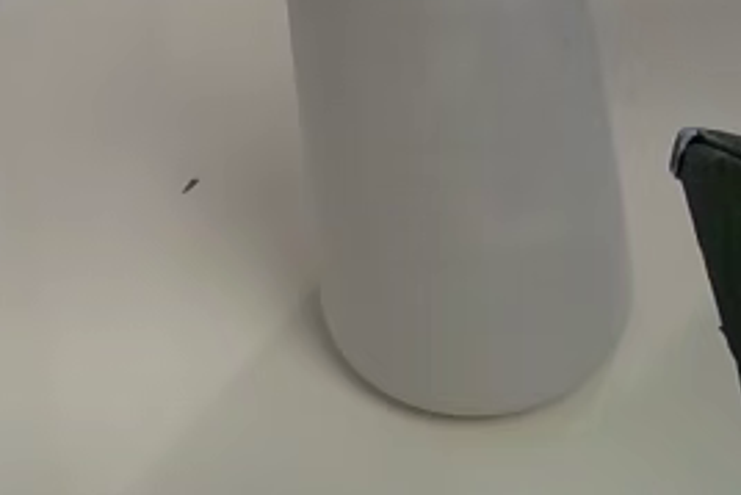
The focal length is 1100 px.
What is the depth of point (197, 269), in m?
0.336
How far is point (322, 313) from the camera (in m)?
0.312
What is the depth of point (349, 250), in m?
0.253
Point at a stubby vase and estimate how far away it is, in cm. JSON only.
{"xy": [452, 114], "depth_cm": 21.9}
